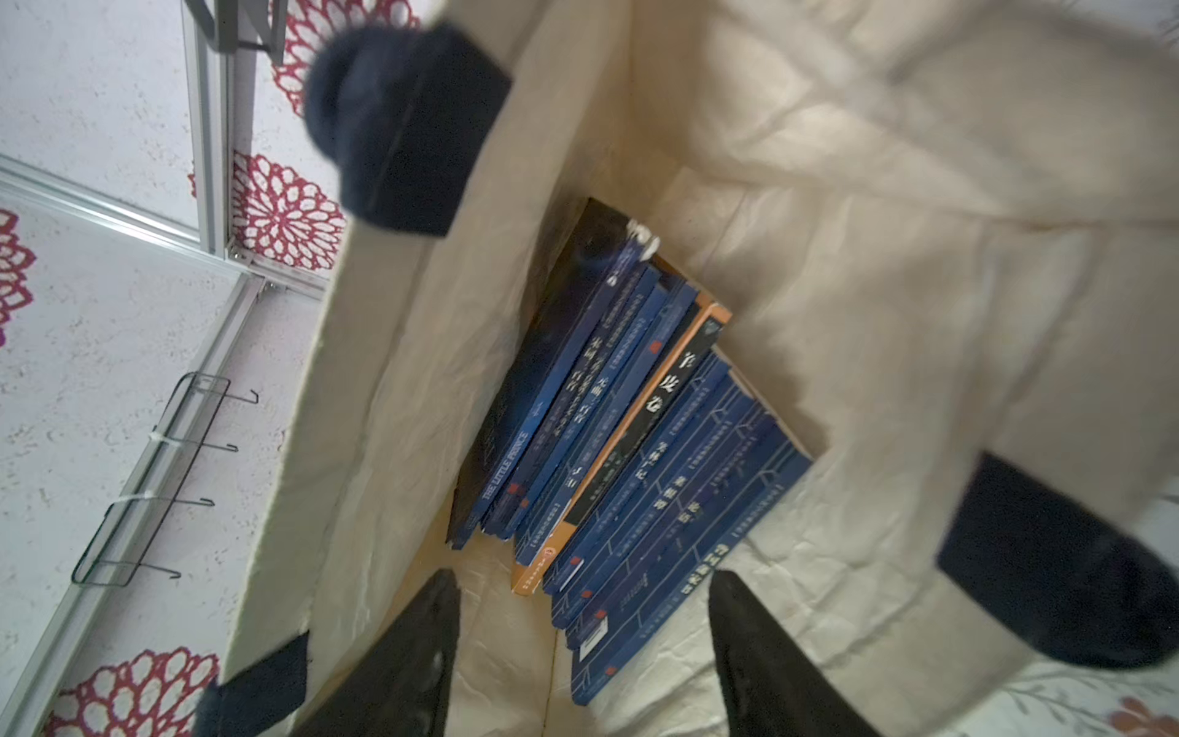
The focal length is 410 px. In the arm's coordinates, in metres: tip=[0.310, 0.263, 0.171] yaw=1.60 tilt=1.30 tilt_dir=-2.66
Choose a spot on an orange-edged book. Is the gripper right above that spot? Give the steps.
Orange-edged book: pixel (536, 572)
Going straight down, the gripper lands at: (908, 626)
Offset right in the image ≈ -0.164 m
Offset up in the image ≈ 0.030 m
Image right, in the arm's axes = (cos(yaw), sin(yaw)) = (cos(1.60), sin(1.60)) = (-0.029, 1.000)
Image up, in the arm's axes = (-sin(yaw), cos(yaw)) = (-1.000, -0.029)
Move = offset right × image right + offset up × image up = -0.164 × (-0.029, 1.000) + 0.030 × (-1.000, -0.029) = (-0.025, -0.165) m
Goal = tip + move = (0.310, 0.263) + (-0.025, -0.165) = (0.285, 0.098) m
Length of the move = √((-0.025)² + (-0.165)²) = 0.167 m
Lined up (within 0.02 m)? 0.167 ≥ 0.02, so no
